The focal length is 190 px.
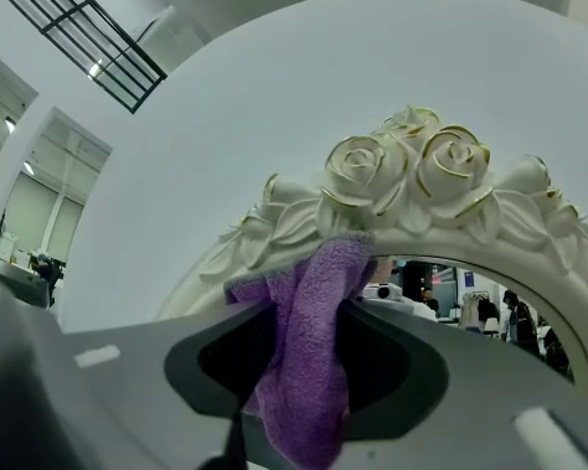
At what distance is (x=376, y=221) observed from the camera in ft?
0.338

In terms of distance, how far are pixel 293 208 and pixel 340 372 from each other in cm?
10.0

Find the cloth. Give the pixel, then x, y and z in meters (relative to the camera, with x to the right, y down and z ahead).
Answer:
[307, 377], at (0.005, 0.072, 0.084)

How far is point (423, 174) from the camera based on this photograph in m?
0.084

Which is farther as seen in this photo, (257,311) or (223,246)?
(223,246)

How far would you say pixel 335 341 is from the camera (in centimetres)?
9.0

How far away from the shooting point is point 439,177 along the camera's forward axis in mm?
80

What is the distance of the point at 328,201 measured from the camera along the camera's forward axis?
0.371 feet

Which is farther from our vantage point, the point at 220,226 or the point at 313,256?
the point at 220,226

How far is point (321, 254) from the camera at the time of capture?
0.100 m

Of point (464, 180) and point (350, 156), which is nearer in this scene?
point (464, 180)

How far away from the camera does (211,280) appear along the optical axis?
0.148 m

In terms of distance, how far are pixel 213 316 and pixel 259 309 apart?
2.2 centimetres

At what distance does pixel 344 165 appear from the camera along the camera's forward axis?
10.5cm

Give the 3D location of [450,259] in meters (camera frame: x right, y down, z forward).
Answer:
(0.094, 0.018, 0.093)

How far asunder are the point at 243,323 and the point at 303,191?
3.29 inches

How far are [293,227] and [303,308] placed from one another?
5.1 cm

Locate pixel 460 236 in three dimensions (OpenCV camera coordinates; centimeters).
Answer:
(9.3, 0.3, 8.3)
